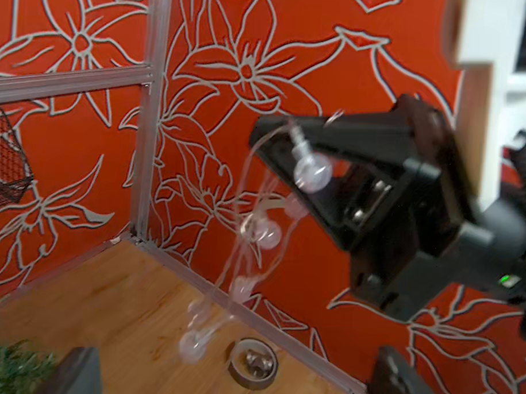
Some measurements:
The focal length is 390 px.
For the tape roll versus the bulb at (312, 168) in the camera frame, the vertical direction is down.
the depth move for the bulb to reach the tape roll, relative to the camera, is farther
